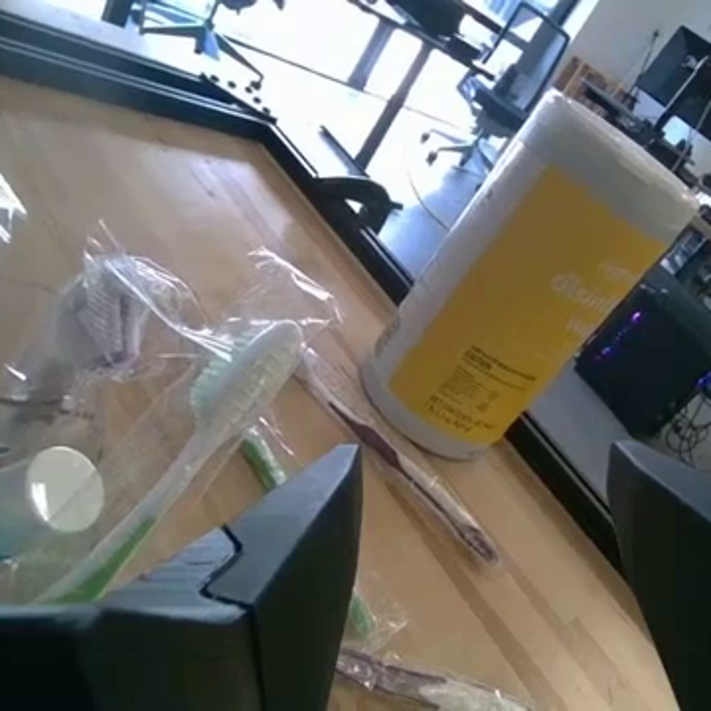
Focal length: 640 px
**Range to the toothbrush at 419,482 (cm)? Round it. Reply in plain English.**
The z-distance from the camera to the toothbrush at 419,482 is 37 centimeters.

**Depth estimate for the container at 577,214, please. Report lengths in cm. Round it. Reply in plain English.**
The z-distance from the camera to the container at 577,214 is 33 centimeters.

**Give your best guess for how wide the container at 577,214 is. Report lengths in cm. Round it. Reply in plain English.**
A grasp on the container at 577,214 requires a jaw opening of about 10 centimeters.

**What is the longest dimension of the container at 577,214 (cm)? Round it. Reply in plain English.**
In real life, the container at 577,214 is about 21 centimeters long.

